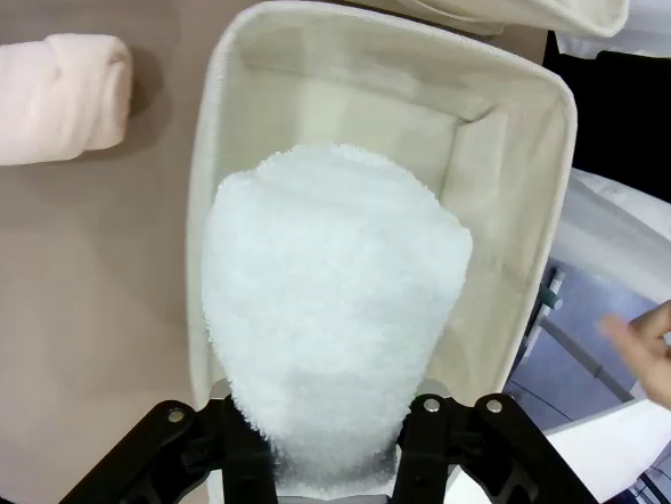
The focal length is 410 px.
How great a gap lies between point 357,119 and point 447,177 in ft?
0.316

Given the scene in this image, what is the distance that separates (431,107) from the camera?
12.32 inches

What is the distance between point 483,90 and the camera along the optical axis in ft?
0.904

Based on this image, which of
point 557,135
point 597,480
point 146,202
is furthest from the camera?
point 597,480

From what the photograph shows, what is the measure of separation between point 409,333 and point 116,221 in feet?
0.868

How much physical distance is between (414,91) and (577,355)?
1.743 metres

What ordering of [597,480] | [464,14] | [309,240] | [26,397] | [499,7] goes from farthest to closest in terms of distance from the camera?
[597,480] > [26,397] > [464,14] > [499,7] > [309,240]

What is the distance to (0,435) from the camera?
12.48 inches

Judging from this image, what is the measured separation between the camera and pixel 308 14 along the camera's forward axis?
0.169m

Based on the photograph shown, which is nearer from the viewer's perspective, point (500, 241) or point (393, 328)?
point (393, 328)

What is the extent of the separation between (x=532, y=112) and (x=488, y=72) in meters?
0.062

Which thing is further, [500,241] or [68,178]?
[500,241]

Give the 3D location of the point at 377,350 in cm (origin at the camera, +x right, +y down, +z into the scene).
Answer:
(1.0, 2.3, 9.4)

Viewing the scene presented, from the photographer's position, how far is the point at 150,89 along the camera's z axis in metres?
0.254

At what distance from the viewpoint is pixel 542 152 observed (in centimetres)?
26.1

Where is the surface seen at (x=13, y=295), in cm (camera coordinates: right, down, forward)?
(-27.6, 3.7, 27.4)

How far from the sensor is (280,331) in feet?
0.310

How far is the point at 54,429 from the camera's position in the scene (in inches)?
13.09

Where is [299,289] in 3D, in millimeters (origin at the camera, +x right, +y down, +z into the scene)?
(-8, 8, 92)

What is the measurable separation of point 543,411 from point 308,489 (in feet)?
7.393

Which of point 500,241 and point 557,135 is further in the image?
point 500,241

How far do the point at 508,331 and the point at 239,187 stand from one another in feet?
0.864

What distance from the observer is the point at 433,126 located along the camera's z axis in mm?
322
